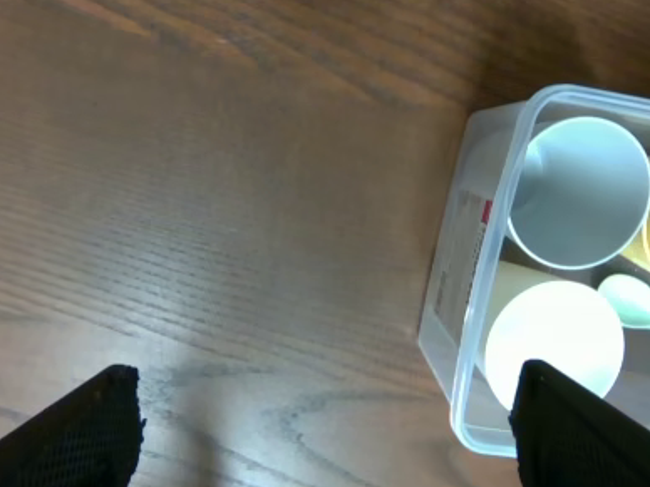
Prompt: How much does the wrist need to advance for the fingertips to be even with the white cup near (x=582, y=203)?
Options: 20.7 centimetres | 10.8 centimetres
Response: 20.7 centimetres

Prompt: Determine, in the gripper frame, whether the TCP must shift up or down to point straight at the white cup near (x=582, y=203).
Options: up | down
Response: down

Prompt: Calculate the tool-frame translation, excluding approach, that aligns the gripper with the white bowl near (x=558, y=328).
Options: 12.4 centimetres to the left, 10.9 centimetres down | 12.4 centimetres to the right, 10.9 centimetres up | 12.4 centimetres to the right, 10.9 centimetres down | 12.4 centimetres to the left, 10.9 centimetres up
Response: 12.4 centimetres to the right, 10.9 centimetres down

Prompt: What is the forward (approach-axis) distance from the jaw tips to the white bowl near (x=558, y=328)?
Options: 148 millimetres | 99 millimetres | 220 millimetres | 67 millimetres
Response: 148 millimetres

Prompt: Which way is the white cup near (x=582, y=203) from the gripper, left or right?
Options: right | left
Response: right

